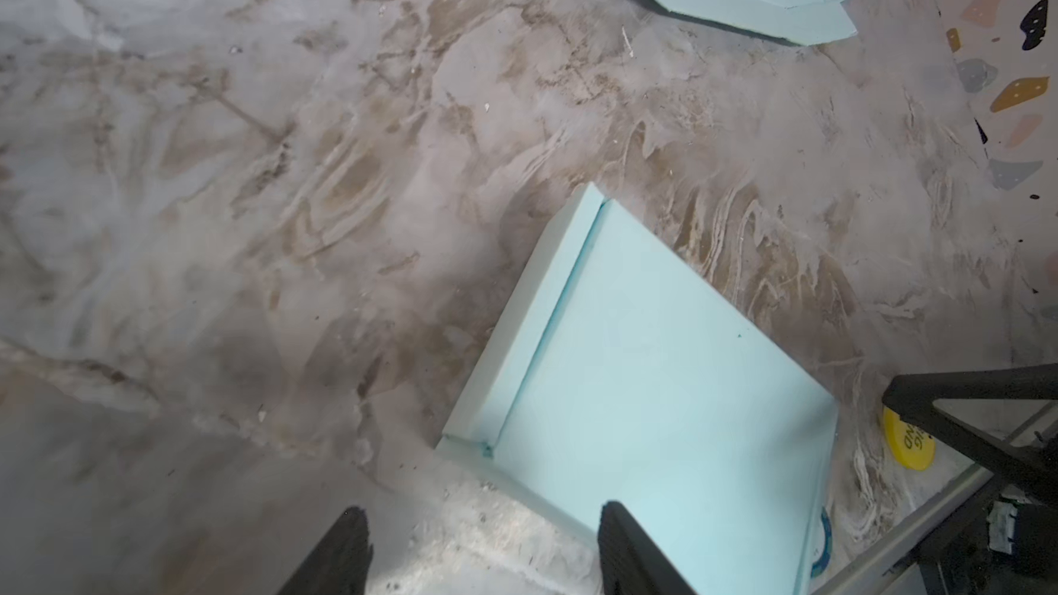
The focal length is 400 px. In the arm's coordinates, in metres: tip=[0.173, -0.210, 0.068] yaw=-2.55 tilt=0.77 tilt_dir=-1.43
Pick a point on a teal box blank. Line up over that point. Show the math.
Teal box blank: pixel (629, 397)
Going straight down, the gripper lands at: (413, 484)
Error right in the picture ≈ 0.064 m
Error up in the picture ≈ 0.029 m
Picture right, in the arm's axes = (cos(yaw), sin(yaw)) = (cos(-2.55), sin(-2.55)) = (-0.830, -0.558)
Picture up, in the arm's axes = (-sin(yaw), cos(yaw)) = (0.558, -0.830)
Move = error right · picture right + error up · picture up = 0.064 · (-0.830, -0.558) + 0.029 · (0.558, -0.830) = (-0.037, -0.060) m
Goal = tip + move = (0.173, -0.210) + (-0.037, -0.060) = (0.136, -0.270) m
Distance to move = √((-0.037)² + (-0.060)²) = 0.070 m
Lined up to begin with (within 0.02 m)? 0.070 ≥ 0.02, so no
